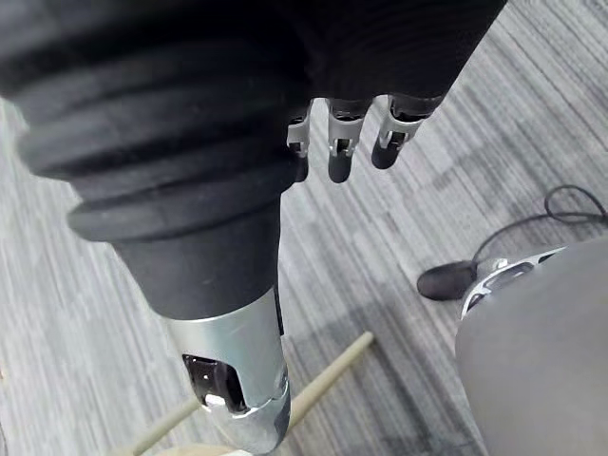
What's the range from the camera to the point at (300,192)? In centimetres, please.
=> roughly 73 centimetres
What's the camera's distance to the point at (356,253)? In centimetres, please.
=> roughly 65 centimetres
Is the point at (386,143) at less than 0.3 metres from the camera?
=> yes
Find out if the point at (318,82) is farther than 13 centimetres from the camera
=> no
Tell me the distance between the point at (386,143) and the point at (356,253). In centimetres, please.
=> roughly 51 centimetres
